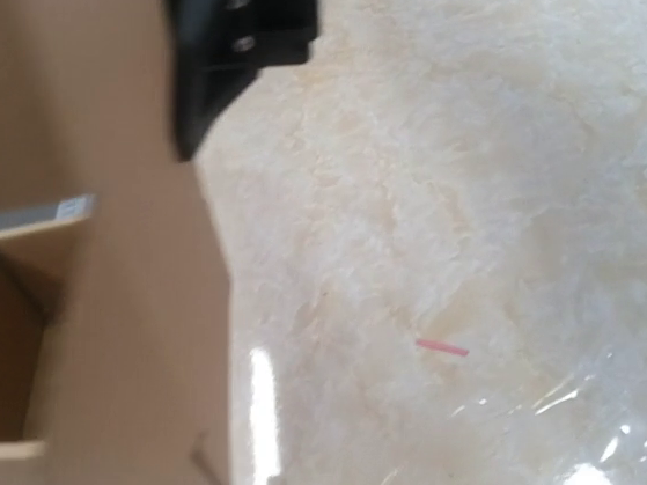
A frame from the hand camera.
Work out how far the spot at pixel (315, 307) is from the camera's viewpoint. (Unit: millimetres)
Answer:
428 millimetres.
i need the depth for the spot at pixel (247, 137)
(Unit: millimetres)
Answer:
575 millimetres.
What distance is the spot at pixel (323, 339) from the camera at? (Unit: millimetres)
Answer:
410 millimetres.
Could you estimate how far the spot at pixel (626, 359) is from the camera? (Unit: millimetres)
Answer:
334 millimetres.
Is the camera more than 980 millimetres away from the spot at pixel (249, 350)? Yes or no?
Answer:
No.
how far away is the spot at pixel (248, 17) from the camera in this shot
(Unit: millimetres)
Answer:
220 millimetres.
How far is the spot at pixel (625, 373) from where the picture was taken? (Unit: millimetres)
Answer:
329 millimetres.
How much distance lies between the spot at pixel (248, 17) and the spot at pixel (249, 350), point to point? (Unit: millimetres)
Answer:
263 millimetres.
